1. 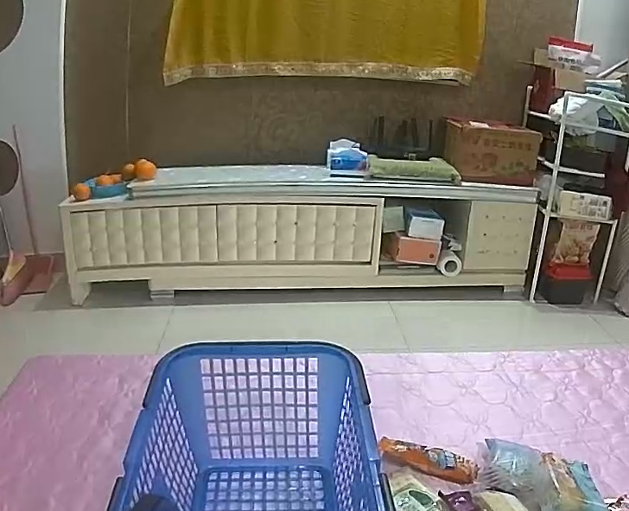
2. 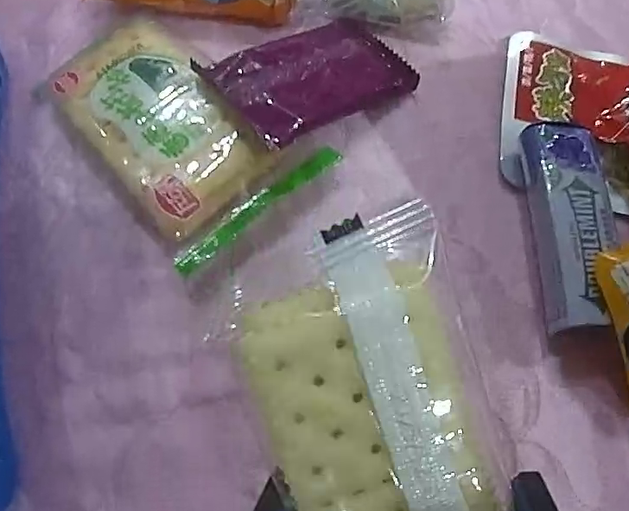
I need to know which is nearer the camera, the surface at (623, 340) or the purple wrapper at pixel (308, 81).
Going with the surface at (623, 340).
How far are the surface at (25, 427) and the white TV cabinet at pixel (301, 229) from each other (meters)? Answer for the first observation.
I'd say 1.34 metres.
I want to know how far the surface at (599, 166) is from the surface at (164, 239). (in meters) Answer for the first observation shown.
Estimated: 1.58 metres.
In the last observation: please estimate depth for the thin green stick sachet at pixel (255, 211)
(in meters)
Depth: 0.18 metres.
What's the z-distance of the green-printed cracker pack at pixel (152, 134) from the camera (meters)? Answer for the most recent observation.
It's roughly 0.19 metres from the lens.
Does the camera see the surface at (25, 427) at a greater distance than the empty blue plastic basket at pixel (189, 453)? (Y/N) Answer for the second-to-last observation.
Y.
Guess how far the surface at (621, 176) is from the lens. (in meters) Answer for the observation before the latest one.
Looks like 1.72 metres.
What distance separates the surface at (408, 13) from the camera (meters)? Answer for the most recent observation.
Roughly 0.21 metres from the viewpoint.
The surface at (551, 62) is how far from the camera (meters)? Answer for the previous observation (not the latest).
About 1.85 metres.
